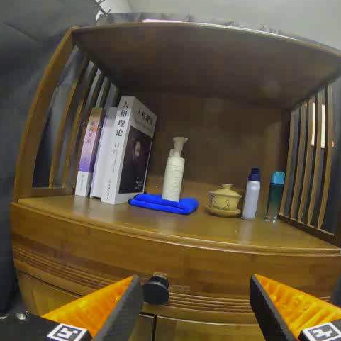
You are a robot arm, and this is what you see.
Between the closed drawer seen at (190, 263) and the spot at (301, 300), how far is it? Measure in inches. 7.5 in
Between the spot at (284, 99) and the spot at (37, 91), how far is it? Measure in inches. 22.9 in
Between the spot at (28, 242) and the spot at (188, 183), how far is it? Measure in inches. 17.8 in
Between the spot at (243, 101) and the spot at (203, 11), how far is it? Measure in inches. 45.6 in
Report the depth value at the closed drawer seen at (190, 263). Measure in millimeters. 264 mm
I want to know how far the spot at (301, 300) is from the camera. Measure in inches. 3.5 in
